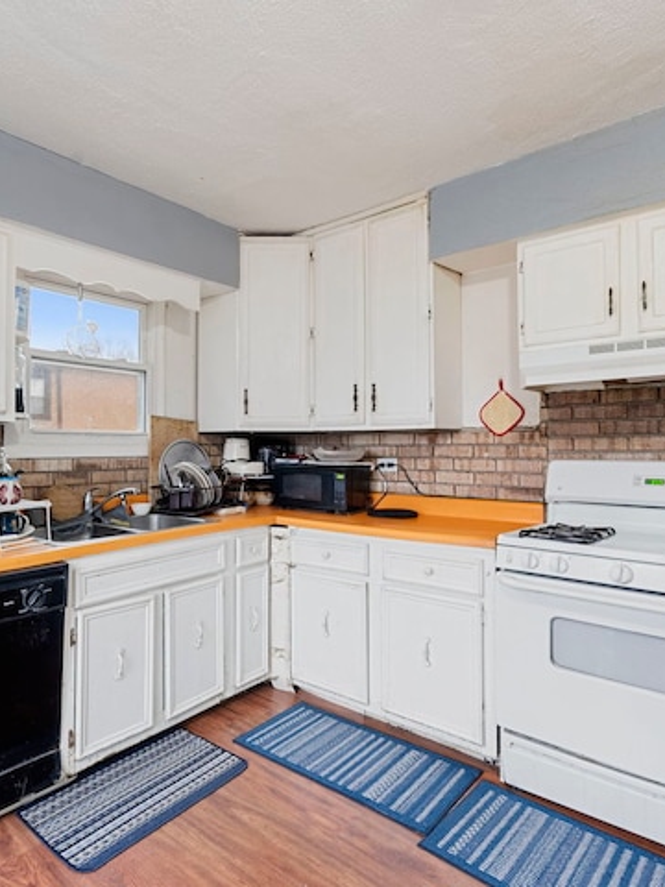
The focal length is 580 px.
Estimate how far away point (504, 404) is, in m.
2.840
